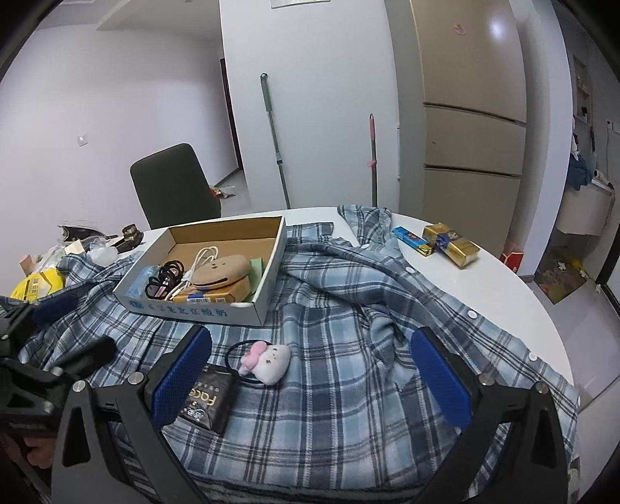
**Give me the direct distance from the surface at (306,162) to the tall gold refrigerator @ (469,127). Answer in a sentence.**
A straight line from the surface at (306,162) to the tall gold refrigerator @ (469,127) would be 937 mm long.

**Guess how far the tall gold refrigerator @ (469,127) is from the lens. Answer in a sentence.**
The image puts the tall gold refrigerator @ (469,127) at a depth of 660 mm.

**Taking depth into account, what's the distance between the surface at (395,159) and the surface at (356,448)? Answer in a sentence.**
A string stretched from the surface at (395,159) to the surface at (356,448) would measure 1423 mm.

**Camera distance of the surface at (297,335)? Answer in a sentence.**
From the viewpoint of this photo, the surface at (297,335) is 236 mm away.

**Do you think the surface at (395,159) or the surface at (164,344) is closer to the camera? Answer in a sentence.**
In the depth comparison of the surface at (395,159) and the surface at (164,344), the closer one is the surface at (164,344).

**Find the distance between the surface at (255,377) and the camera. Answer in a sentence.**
The z-distance from the camera to the surface at (255,377) is 203 mm.

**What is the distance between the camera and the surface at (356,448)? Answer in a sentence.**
Seen from the camera, the surface at (356,448) lies at a depth of 138 mm.

